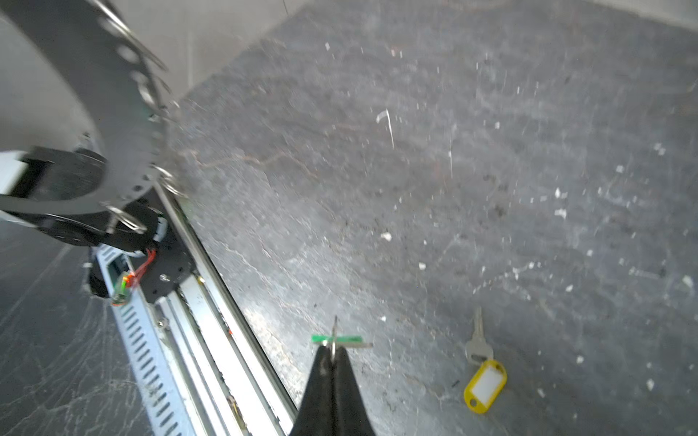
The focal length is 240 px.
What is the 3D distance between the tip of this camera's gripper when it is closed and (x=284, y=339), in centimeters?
21.0

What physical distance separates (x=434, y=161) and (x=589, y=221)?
177 mm

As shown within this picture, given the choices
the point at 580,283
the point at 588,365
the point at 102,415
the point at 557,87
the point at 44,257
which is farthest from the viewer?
the point at 44,257

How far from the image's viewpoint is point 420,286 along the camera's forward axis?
277mm

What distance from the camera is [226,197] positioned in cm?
37.4

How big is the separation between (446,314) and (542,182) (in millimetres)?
196

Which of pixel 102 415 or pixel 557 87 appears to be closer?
pixel 102 415

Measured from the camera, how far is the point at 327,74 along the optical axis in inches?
17.44

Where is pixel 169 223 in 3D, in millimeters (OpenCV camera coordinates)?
(-244, 7, 366)

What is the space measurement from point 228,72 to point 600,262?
63.6 cm

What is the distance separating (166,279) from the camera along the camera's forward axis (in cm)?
32.6

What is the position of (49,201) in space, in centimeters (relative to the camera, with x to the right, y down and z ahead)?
(-27.4, -1.6, 23.7)

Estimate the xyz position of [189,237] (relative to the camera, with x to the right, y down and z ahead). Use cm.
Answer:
(-21.1, 2.6, 36.0)

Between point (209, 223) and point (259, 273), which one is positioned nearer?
point (259, 273)

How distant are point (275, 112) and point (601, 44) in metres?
0.506

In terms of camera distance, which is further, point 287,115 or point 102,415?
point 287,115

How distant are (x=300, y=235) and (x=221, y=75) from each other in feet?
1.271

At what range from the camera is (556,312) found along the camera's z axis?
0.807 feet

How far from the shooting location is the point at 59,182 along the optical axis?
0.807 ft

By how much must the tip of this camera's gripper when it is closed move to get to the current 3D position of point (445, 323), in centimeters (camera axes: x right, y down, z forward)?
(12.0, 5.4, 16.4)

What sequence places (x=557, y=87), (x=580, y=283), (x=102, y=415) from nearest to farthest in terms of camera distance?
(x=580, y=283), (x=102, y=415), (x=557, y=87)

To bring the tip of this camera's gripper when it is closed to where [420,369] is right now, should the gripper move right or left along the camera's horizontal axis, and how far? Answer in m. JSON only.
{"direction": "right", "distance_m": 0.089}

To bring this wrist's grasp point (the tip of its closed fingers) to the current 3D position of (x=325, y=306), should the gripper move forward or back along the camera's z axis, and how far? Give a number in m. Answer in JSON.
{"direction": "forward", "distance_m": 0.192}

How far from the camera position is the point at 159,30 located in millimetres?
479

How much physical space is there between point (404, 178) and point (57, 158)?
0.388 metres

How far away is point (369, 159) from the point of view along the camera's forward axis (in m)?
0.355

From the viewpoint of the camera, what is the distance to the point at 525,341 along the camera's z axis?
24.1 cm
